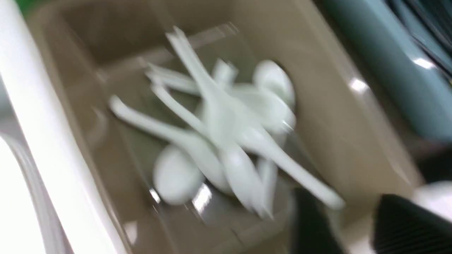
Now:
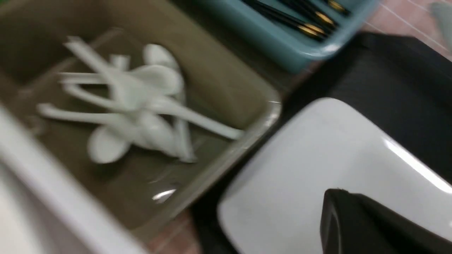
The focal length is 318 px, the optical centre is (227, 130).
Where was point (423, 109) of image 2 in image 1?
out of view
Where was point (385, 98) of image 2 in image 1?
out of view
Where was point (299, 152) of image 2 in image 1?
hidden
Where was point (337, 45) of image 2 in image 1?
out of view
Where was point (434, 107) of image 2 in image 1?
out of view
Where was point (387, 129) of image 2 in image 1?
out of view
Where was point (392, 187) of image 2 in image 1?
out of view
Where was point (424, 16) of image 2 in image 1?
out of view
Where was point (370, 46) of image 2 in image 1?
out of view
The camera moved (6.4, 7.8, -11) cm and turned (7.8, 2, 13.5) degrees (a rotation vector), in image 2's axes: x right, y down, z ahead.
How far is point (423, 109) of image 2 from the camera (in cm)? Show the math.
Match in image 1: out of view, so can't triangulate
Depth ≈ 45.2 cm
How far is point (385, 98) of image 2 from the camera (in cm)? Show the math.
Match in image 1: out of view, so can't triangulate
Depth ≈ 45.8 cm
